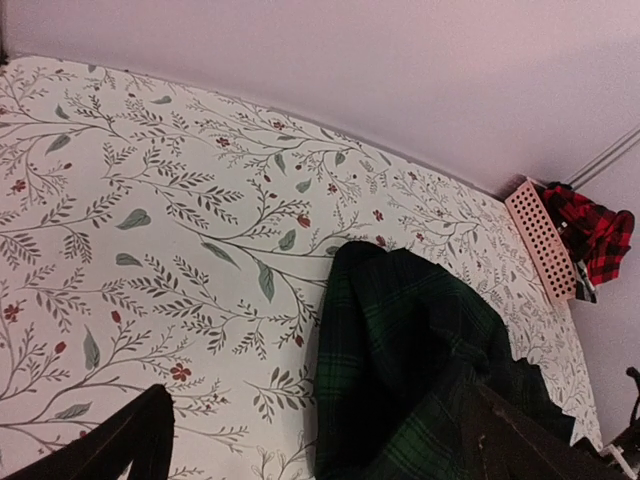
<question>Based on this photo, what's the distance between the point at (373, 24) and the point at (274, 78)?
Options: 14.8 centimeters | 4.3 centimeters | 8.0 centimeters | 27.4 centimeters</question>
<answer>14.8 centimeters</answer>
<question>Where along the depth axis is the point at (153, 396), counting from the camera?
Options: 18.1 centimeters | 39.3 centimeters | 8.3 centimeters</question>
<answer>8.3 centimeters</answer>
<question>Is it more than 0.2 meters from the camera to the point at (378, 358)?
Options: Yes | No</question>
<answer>Yes</answer>
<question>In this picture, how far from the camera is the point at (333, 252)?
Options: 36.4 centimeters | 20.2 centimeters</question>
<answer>36.4 centimeters</answer>
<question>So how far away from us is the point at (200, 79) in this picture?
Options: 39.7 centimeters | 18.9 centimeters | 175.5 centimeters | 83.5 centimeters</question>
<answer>39.7 centimeters</answer>
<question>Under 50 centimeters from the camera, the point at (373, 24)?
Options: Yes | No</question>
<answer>Yes</answer>
